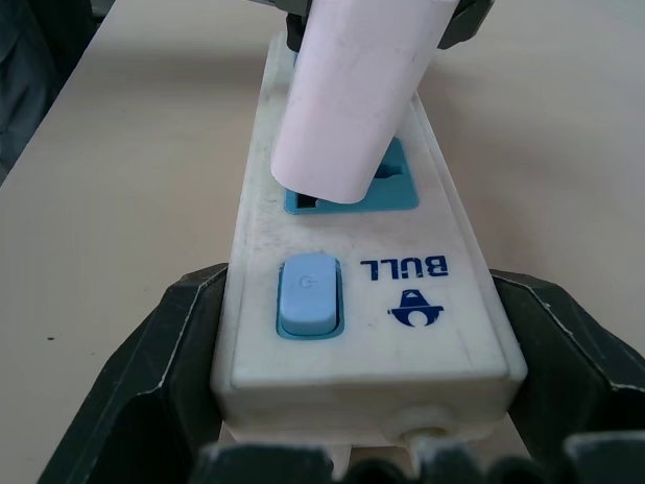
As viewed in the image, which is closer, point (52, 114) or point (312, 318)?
point (312, 318)

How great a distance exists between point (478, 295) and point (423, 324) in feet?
0.043

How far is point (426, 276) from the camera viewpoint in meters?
0.083

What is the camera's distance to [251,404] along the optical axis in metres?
0.071

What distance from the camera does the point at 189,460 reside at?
0.063m

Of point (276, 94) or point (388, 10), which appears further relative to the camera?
point (276, 94)

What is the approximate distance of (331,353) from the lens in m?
0.073

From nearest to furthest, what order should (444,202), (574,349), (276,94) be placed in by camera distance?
(574,349) < (444,202) < (276,94)

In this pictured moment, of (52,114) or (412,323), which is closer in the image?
(412,323)

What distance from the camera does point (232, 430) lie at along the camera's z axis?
0.246 ft

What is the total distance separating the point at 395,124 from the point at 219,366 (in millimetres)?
57

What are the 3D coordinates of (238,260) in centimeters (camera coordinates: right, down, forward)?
(-1.8, 0.4, 8.9)

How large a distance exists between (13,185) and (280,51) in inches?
4.73

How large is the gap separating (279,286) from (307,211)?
2.2cm

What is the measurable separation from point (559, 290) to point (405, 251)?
3.0cm

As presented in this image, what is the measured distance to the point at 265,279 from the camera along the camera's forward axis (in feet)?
0.275

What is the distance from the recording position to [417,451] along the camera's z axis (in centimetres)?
7.4

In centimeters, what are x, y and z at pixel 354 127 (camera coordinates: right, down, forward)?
(0.6, -2.3, 8.2)

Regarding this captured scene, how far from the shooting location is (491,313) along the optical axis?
7.6 cm

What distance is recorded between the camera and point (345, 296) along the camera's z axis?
0.265 feet

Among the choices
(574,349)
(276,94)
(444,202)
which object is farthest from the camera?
(276,94)

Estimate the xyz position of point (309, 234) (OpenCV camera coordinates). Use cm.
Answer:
(-0.3, -0.2, 9.1)

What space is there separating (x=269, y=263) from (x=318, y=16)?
48 mm
